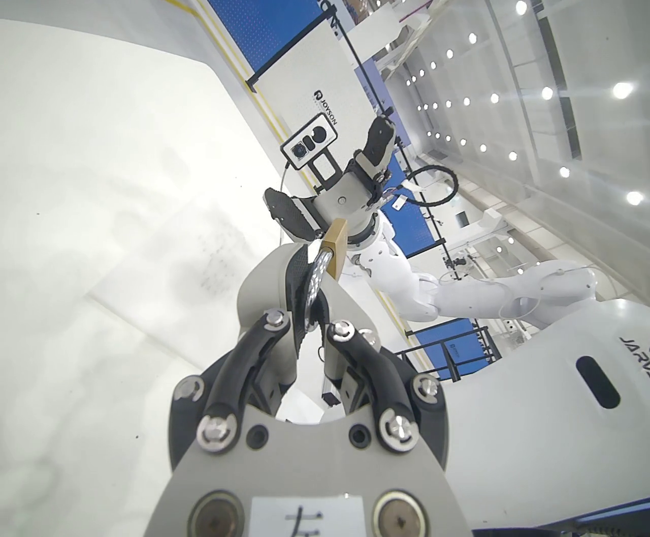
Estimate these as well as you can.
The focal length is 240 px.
Give the depth of the point at (478,84) relative to the camera.
[a] 5.48m
[b] 8.06m
a

Give the depth of the point at (59,336) relative to the camera.
[a] 0.10m
[b] 0.33m
[c] 0.05m
[d] 0.18m
d

Give the depth of the point at (396,237) relative to the camera.
[a] 6.53m
[b] 3.32m
b

